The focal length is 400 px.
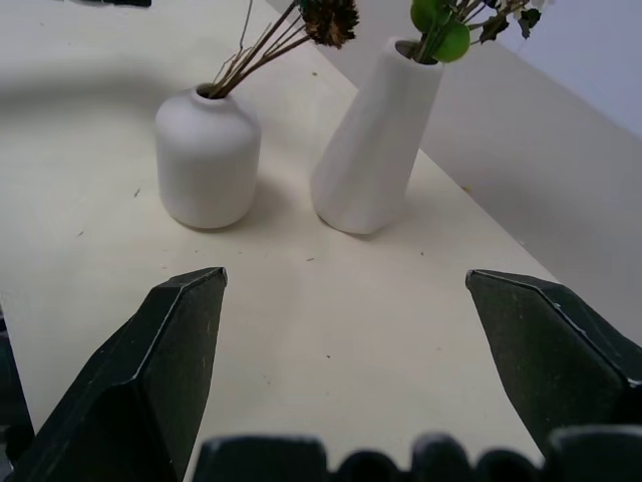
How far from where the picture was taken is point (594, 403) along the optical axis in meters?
0.062

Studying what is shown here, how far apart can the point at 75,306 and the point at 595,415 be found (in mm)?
264

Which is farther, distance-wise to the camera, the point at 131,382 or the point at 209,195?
the point at 209,195

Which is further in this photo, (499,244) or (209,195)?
(499,244)

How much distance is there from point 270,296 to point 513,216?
282mm

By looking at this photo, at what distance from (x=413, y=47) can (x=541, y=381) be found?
0.244 meters

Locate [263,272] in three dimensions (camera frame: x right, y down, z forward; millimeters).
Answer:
(-39, 25, 293)

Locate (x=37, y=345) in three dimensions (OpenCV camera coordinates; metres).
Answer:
(-0.158, 0.061, 0.223)

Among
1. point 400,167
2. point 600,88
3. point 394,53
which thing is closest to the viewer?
point 394,53

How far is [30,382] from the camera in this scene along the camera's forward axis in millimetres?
211

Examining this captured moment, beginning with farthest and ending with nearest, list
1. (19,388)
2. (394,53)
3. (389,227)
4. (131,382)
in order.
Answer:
1. (389,227)
2. (394,53)
3. (19,388)
4. (131,382)

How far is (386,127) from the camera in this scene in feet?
0.886

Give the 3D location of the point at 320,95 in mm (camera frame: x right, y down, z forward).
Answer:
(5, -167, 461)

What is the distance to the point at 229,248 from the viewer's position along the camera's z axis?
0.299m

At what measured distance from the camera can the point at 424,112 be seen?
26.9cm

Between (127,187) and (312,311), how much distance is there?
17.4 centimetres

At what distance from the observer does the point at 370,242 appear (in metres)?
0.340

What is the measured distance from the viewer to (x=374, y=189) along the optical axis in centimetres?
30.4

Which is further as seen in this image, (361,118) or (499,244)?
(499,244)

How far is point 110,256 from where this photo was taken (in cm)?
27.0

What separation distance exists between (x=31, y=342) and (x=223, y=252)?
0.128m

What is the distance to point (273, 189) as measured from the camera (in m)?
0.351

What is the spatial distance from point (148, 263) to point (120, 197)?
0.066 meters
